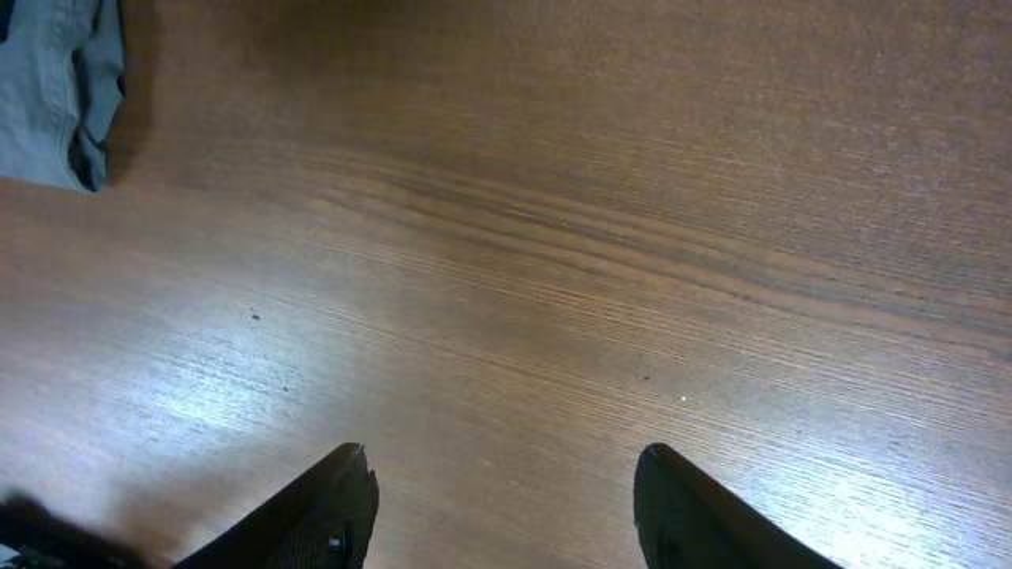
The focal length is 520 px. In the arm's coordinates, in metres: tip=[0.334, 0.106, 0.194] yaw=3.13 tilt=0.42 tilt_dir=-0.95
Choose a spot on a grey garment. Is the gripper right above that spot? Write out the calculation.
Grey garment: at (60, 48)
Going straight down, the gripper lands at: (594, 312)
Error right in the picture ≈ -0.332 m
Error up in the picture ≈ 0.160 m
Picture right, in the arm's axes = (cos(yaw), sin(yaw)) = (cos(3.13), sin(3.13)) = (-1.000, 0.012)
Picture up, in the arm's axes = (-sin(yaw), cos(yaw)) = (-0.012, -1.000)
Move = error right × picture right + error up × picture up = -0.332 × (-1.000, 0.012) + 0.160 × (-0.012, -1.000) = (0.330, -0.164) m
Goal = tip + move = (0.334, 0.106) + (0.330, -0.164) = (0.664, -0.058) m
Distance to move = √(0.330² + (-0.164)²) = 0.369 m
Lined up (within 0.02 m)? 0.369 ≥ 0.02, so no
